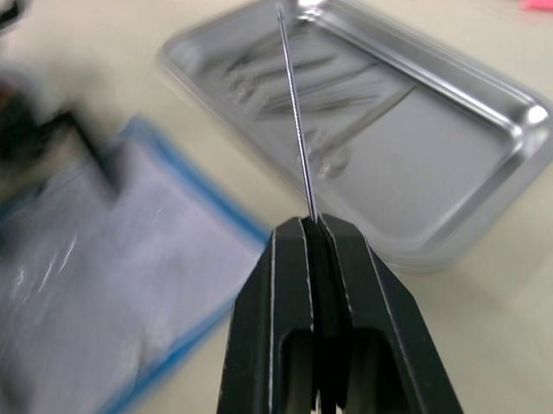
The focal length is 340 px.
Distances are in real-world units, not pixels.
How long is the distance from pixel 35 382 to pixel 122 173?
14.3 centimetres

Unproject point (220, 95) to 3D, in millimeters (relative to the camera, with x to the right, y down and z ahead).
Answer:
(-51, -98, 310)

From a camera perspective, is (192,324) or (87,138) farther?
(87,138)

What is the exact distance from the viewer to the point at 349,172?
25.8 centimetres

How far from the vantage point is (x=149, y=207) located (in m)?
0.24

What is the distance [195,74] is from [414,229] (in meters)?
0.24

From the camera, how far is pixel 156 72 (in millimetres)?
330

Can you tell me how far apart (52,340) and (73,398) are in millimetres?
36

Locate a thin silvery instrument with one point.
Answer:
(296, 113)

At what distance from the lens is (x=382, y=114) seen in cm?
29.1

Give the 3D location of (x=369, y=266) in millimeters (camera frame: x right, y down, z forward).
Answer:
(18, 12, 66)

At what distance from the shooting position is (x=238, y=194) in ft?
0.81

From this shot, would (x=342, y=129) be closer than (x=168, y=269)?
No

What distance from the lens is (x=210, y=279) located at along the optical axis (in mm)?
210

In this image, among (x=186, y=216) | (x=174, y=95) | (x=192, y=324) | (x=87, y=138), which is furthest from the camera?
(x=174, y=95)

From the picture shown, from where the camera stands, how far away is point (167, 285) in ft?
0.68

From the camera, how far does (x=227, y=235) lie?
0.23 m

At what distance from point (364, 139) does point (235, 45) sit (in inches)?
6.65
